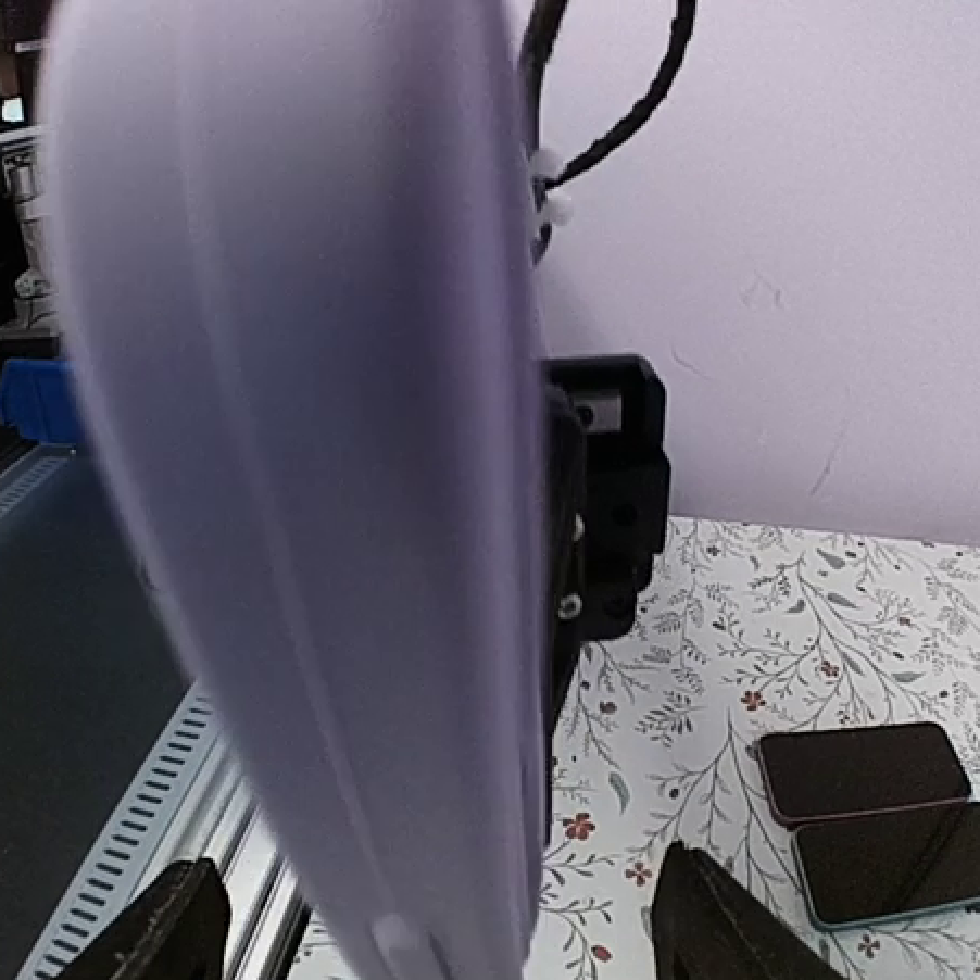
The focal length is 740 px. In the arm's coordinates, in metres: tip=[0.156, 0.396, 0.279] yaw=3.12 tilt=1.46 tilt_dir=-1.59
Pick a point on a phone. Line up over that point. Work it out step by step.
Phone: at (894, 863)
Going straight down, the gripper lands: below the picture
Offset right in the picture ≈ 0.261 m
Offset up in the picture ≈ 0.130 m
Picture right, in the arm's axes = (cos(yaw), sin(yaw)) = (cos(3.12), sin(3.12)) = (-1.000, 0.022)
Picture up, in the arm's axes = (-sin(yaw), cos(yaw)) = (-0.022, -1.000)
Move = offset right × picture right + offset up × picture up = 0.261 × (-1.000, 0.022) + 0.130 × (-0.022, -1.000) = (-0.264, -0.124) m
New position = tip + move = (0.156, 0.396) + (-0.264, -0.124) = (-0.108, 0.272) m
Length of the move = √((-0.264)² + (-0.124)²) = 0.292 m
Lined up before moving (within 0.02 m)? 0.292 ≥ 0.02, so no
